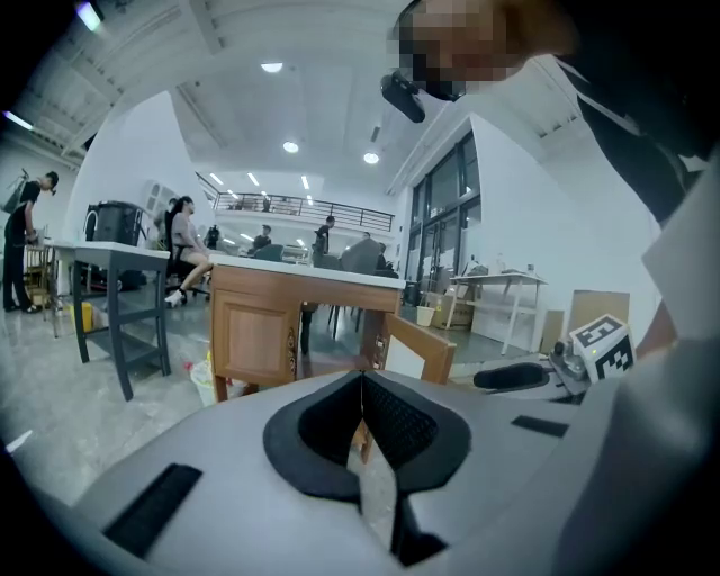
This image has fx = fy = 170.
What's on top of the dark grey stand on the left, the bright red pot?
The pot-like container on that stand is black, not red.
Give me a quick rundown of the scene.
It's a large white indoor workspace with a mezzanine railing, tall dark-framed windows and several people standing or sitting in the background. A wooden cabinet with a light top and an open door sits in front of the gripper, with a dark grey stand to its left and a white table to its right. Someone with a blurred face is leaning in at the top right.
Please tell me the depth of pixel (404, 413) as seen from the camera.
0.07 meters
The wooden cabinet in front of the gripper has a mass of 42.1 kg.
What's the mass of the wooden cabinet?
42.1 kg
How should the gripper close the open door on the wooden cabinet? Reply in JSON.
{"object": "open cabinet door", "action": "push", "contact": "near the free edge of the door", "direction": "swing it around the hinge side toward the cabinet", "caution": "push slowly and keep fingers clear of the hinge"}
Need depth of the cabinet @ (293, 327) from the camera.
0.46 meters
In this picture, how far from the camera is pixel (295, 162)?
5.47 meters
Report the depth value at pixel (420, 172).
5.09 meters
